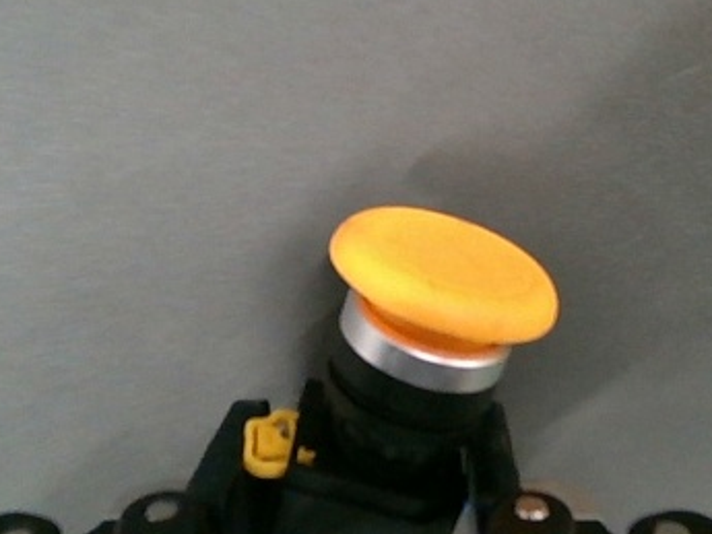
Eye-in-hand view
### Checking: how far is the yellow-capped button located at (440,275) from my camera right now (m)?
0.129 m.

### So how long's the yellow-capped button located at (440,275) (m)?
0.039 m.

